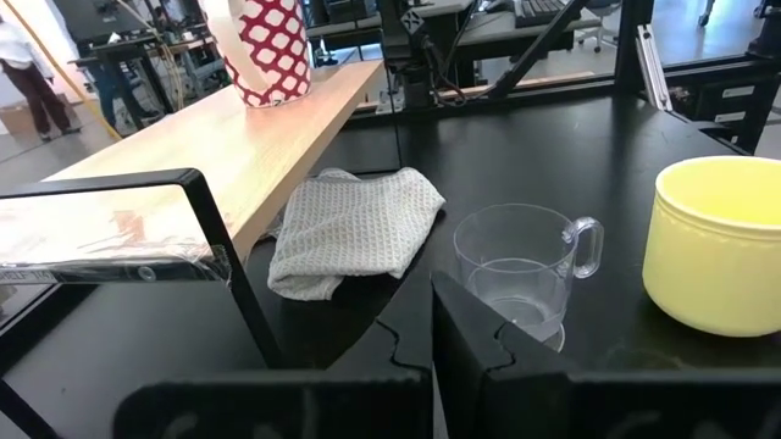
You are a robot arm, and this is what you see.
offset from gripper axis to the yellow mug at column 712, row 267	right by 16.6 centimeters / down by 4.2 centimeters
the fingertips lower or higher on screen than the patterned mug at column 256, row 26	lower
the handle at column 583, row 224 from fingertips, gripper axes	right by 10.5 centimeters / down by 2.7 centimeters / forward by 12.8 centimeters
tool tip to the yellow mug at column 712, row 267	19.9 centimeters
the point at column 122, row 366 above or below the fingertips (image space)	below
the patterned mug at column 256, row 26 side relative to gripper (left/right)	left
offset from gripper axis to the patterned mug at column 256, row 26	left by 12.1 centimeters / up by 9.7 centimeters
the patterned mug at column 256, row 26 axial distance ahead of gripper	25.2 centimeters
